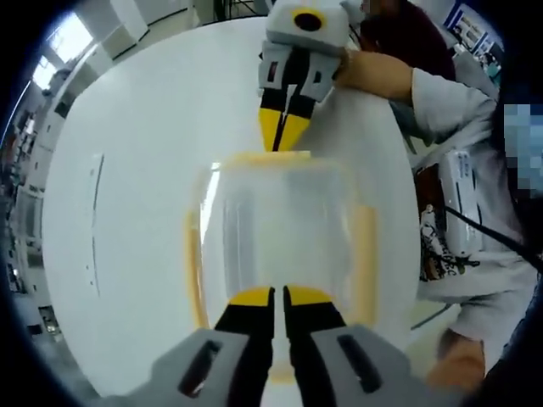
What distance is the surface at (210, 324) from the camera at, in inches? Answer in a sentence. The distance from the camera to the surface at (210, 324) is 7.2 inches.
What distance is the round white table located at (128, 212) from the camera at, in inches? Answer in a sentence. The distance from the camera to the round white table located at (128, 212) is 8.3 inches.
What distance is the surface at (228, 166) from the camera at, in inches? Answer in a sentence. The distance from the camera to the surface at (228, 166) is 8.7 inches.
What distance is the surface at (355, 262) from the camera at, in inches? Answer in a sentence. The distance from the camera to the surface at (355, 262) is 7.8 inches.
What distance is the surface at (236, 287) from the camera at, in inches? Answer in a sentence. The distance from the camera to the surface at (236, 287) is 7.6 inches.
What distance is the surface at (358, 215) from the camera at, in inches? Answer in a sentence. The distance from the camera to the surface at (358, 215) is 8.2 inches.
